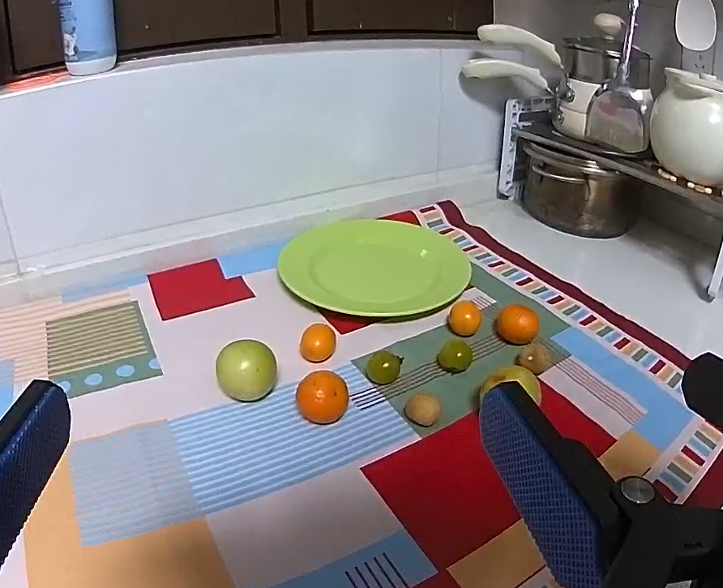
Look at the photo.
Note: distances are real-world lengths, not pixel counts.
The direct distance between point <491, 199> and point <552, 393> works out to 0.47 metres.
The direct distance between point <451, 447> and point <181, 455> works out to 0.20 metres.
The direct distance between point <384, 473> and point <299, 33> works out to 0.54 metres.
